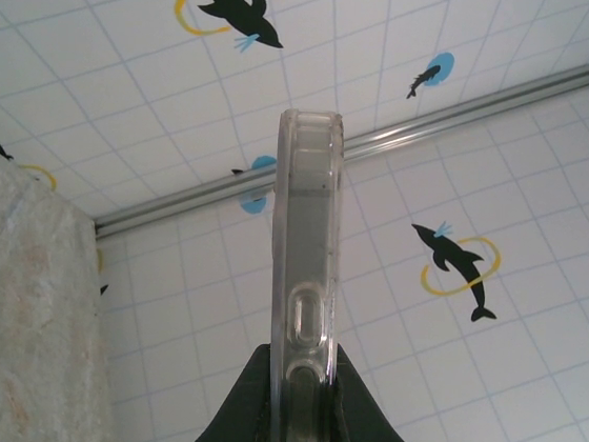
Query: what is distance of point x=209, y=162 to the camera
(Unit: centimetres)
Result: 68.7 centimetres
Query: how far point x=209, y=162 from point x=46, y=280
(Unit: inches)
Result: 11.7 inches
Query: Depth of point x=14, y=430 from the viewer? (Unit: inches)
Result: 15.4 inches
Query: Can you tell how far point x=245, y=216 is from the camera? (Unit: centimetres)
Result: 73.7 centimetres
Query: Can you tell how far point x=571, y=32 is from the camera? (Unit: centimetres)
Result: 65.3 centimetres
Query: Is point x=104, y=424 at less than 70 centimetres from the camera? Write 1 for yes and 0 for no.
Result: 1
